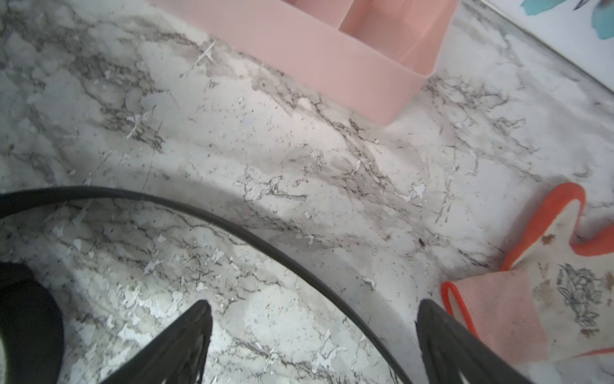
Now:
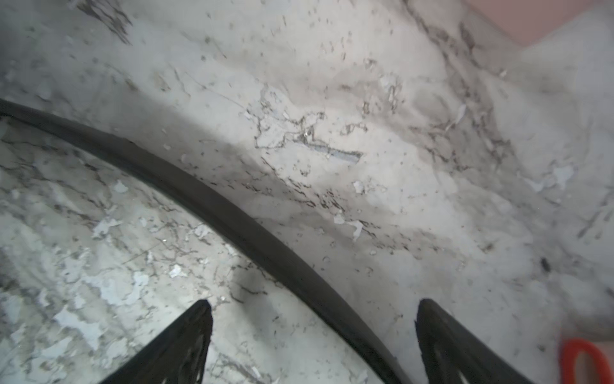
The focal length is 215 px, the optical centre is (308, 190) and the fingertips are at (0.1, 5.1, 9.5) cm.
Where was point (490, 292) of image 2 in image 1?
[394, 264]
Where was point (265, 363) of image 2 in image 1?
[264, 338]
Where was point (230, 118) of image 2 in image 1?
[227, 187]
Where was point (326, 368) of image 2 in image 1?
[304, 333]
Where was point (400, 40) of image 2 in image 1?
[319, 131]
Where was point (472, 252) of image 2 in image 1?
[379, 242]
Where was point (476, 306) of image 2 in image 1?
[388, 274]
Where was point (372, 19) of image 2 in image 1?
[302, 123]
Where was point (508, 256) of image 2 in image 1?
[400, 241]
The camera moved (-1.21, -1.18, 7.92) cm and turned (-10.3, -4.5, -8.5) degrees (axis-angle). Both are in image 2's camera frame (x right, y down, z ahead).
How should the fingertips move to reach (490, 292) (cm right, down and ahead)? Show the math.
In image 1: (394, 264)
Lens distortion: small
With the camera's turn undone = (394, 264) rotated by (10.3, 4.5, 8.5) degrees = (400, 237)
Disparity in x = 400 - 490 = -90 px
Pixels from centre = 400 - 308 = 92 px
Depth = (focal length * move right - pixels from centre * move ahead) / disparity = (215 * (-1.21) - 92 * 7.92) / (-90) = (-260.15 - 728.64) / (-90) = -988.79 / (-90) = 11.0 cm
Right of the camera ≈ 9.3 cm
Down from the camera ≈ 4.9 cm
From the fingertips = (right, down, depth) - fingertips = (9.3, 4.9, 11.0) - (0.1, 5.1, 9.5) = (9.2, -0.2, 1.5) cm
Is that point where the fingertips would close? no
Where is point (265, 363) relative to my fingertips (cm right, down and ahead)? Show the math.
In image 1: (264, 338)
Lens distortion: small
With the camera's turn undone = (264, 338) rotated by (10.3, 4.5, 8.5) degrees = (268, 279)
Disparity in y = 279 - 363 = -84 px
Pixels from centre = 279 - 190 = 89 px
Depth = (focal length * move down - pixels from centre * move ahead) / disparity = (215 * (-1.18) - 89 * 7.92) / (-84) = (-253.7 - 704.88) / (-84) = -958.58 / (-84) = 11.4 cm
Right of the camera ≈ -2.3 cm
Down from the camera ≈ 8.6 cm
From the fingertips = (right, down, depth) - fingertips = (-2.3, 8.6, 11.4) - (0.1, 5.1, 9.5) = (-2.4, 3.5, 1.9) cm
Is that point where the fingertips would close? no
